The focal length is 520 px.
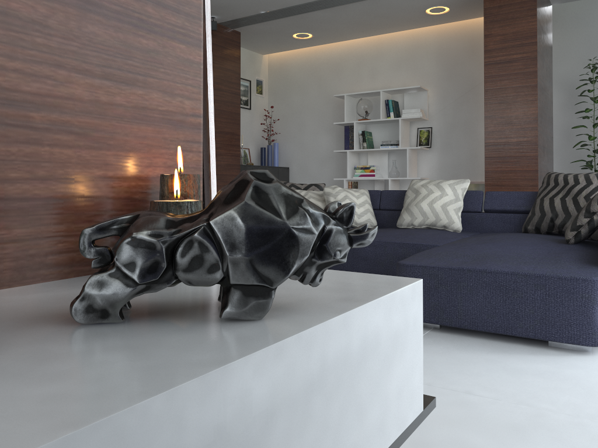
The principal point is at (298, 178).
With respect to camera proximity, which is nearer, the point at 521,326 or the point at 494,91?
the point at 521,326

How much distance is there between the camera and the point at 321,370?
496mm

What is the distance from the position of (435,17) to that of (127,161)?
18.4 feet

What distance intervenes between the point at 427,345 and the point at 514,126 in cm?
315

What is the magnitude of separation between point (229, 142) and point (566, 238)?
418 centimetres

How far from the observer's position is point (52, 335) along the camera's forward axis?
455 mm

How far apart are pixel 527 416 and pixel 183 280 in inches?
51.6

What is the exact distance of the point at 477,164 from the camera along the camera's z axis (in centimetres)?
594

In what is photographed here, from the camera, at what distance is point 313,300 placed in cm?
60

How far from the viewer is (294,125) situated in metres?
7.33

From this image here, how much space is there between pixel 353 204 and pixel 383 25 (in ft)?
19.5

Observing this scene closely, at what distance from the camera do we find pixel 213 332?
0.46 meters

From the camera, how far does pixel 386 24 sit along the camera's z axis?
6.07 m

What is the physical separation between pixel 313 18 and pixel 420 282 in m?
5.51

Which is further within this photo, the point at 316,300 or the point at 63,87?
the point at 63,87

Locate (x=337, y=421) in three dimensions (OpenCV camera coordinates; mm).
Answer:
(39, 247, 522)

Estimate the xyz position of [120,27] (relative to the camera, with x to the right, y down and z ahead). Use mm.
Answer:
(-283, -238, 817)

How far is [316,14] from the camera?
5.72m

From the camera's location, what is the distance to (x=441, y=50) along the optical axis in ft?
20.3

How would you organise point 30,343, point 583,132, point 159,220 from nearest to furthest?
point 30,343, point 159,220, point 583,132

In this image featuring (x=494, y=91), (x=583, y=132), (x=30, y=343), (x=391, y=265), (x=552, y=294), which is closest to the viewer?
(x=30, y=343)

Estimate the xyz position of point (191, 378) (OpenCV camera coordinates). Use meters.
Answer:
(-0.07, 0.14, 0.35)

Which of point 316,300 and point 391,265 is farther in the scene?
point 391,265
